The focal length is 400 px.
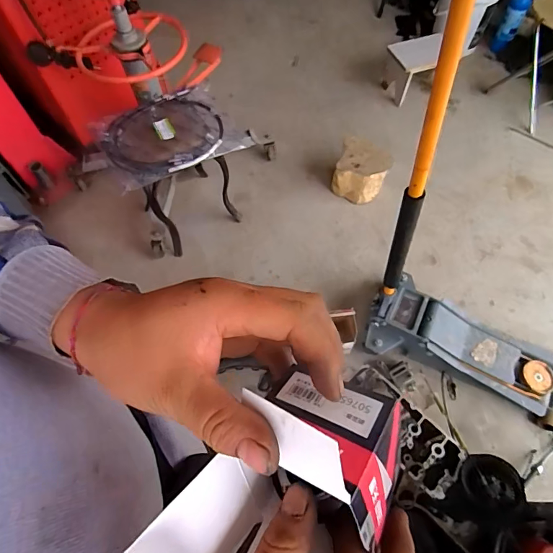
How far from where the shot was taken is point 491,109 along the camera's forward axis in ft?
6.216

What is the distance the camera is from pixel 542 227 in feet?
5.300

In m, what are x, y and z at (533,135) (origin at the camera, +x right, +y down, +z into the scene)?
(1.177, -0.645, 1.827)

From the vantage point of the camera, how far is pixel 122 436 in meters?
0.296

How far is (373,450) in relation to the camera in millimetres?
191

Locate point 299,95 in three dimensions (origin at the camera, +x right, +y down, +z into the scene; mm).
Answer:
(120, -939, 2070)

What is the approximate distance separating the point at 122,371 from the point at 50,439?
0.260 ft

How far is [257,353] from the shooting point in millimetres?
261

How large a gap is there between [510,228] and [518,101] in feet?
2.331

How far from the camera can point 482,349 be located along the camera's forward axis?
1319 mm

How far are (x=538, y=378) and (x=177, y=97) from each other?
58.06 inches

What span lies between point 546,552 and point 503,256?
96.7 cm

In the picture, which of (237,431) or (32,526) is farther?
(32,526)

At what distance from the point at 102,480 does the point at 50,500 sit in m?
0.040

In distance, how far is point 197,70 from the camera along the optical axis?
5.127ft

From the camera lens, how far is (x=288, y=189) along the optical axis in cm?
177.5

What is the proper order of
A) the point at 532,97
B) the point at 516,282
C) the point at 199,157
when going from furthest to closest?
the point at 532,97, the point at 516,282, the point at 199,157

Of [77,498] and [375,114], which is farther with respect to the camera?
[375,114]

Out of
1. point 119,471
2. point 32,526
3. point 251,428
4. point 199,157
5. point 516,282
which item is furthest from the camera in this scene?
point 516,282

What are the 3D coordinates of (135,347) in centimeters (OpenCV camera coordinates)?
(-7.1, 3.6, 20.3)

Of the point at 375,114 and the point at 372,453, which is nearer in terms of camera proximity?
the point at 372,453

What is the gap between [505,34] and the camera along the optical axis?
6.763ft

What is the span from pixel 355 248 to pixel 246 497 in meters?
1.418
